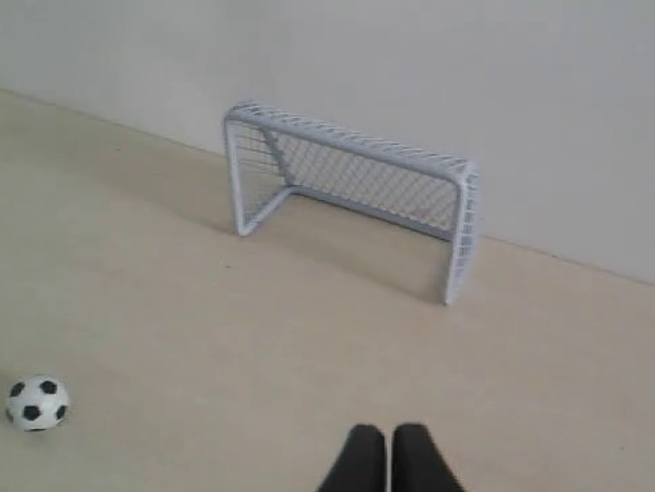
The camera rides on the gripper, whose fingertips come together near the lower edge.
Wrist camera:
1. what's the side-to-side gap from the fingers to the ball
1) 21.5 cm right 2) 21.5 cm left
2
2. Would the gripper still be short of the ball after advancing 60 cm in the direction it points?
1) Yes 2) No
2
